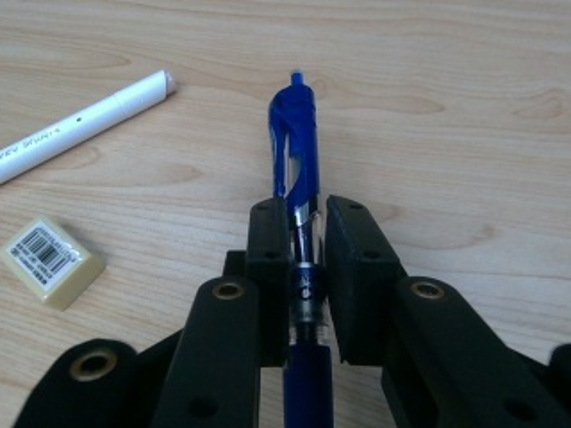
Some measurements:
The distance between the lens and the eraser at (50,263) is 13.8 centimeters.
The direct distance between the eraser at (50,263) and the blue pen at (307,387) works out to 10.3 centimeters.
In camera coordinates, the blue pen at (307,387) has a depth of 8.6 centimeters.
